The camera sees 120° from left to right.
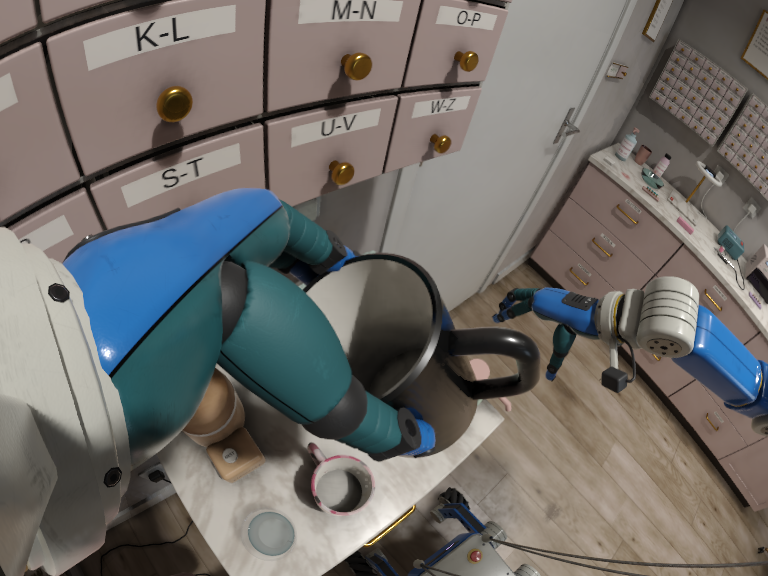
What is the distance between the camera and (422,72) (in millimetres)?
297

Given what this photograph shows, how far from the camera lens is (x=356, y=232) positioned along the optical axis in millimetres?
720

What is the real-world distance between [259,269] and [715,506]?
2.619 meters

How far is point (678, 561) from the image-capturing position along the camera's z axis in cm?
104.0

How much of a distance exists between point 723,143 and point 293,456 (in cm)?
218.9

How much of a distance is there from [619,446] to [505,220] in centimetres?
126.5

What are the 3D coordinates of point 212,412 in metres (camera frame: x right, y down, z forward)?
(-0.215, 0.156, 0.405)

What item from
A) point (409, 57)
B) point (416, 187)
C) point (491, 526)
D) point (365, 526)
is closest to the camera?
point (409, 57)

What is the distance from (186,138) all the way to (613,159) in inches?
72.94

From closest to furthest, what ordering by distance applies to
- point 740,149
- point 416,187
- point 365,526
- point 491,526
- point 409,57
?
point 409,57
point 365,526
point 416,187
point 491,526
point 740,149

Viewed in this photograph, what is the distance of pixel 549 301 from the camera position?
0.428 metres

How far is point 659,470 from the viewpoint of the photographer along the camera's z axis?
1364 mm

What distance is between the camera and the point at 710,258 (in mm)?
1151

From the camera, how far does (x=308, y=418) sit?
0.095 m

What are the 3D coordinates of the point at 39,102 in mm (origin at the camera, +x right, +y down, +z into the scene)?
(-183, -99, 113)

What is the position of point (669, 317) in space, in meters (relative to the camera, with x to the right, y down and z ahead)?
(0.287, 0.030, 0.288)

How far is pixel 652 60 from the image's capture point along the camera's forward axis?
1.217 metres

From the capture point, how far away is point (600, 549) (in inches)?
43.65

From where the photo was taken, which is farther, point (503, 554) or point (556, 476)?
point (556, 476)

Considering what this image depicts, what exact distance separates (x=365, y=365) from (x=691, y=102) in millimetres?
1984

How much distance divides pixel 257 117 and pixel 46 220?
0.546ft

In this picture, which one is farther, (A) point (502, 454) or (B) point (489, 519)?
(A) point (502, 454)
